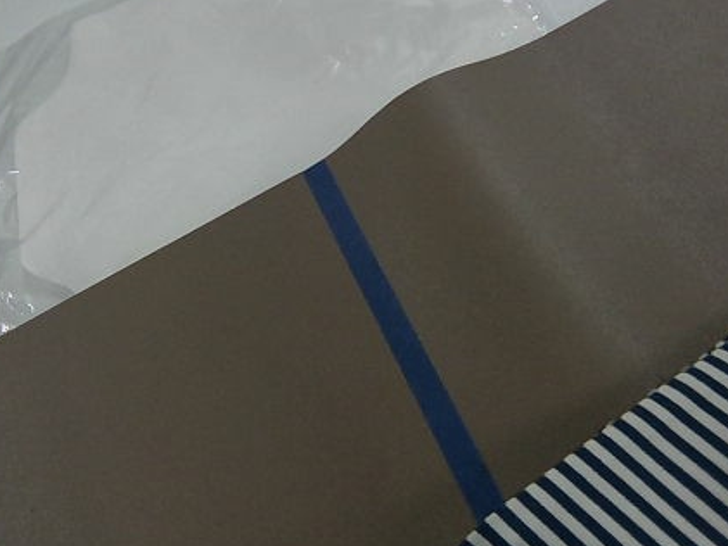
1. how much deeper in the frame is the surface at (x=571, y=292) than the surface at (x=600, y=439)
The depth gap between the surface at (x=600, y=439) and the farther surface at (x=571, y=292) is 1.5 inches.
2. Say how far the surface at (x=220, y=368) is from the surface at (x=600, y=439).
A straight line from the surface at (x=220, y=368) to the surface at (x=600, y=439) would be 5.2 inches long.
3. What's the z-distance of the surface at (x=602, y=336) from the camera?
In camera coordinates, the surface at (x=602, y=336) has a depth of 9.8 inches.
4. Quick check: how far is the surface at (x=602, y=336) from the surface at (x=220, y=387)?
A straight line from the surface at (x=602, y=336) to the surface at (x=220, y=387) would be 5.0 inches long.
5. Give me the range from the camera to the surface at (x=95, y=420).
The z-distance from the camera to the surface at (x=95, y=420) is 11.4 inches.
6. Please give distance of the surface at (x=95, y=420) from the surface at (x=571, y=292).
Measured in 3D, the distance from the surface at (x=95, y=420) to the surface at (x=571, y=292) is 6.7 inches.
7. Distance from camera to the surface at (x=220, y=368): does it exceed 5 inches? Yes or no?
yes
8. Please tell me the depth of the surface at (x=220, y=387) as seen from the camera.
The estimated depth of the surface at (x=220, y=387) from the camera is 11.0 inches.
